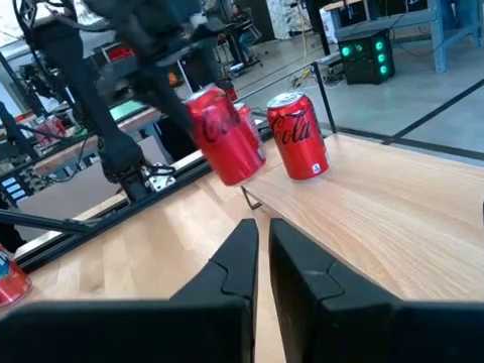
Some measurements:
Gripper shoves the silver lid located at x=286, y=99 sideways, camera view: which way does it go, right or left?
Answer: Right
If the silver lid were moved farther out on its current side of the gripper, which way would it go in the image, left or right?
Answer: Right
